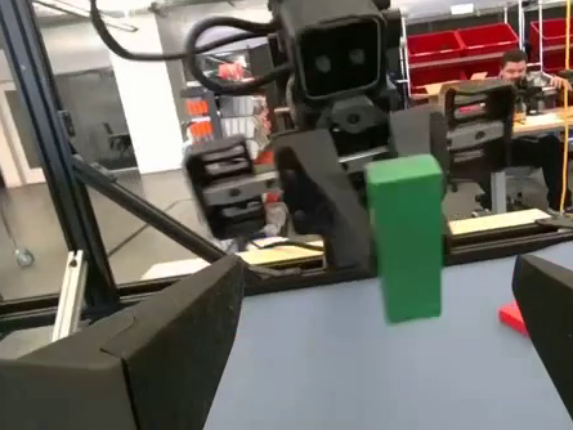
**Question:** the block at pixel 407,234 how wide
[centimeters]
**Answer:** About 2.7cm, judging by the image.

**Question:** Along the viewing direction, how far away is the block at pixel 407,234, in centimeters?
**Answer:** The block at pixel 407,234 sits about 15.5cm away.

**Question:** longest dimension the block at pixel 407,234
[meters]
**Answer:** Probably 0.068m.

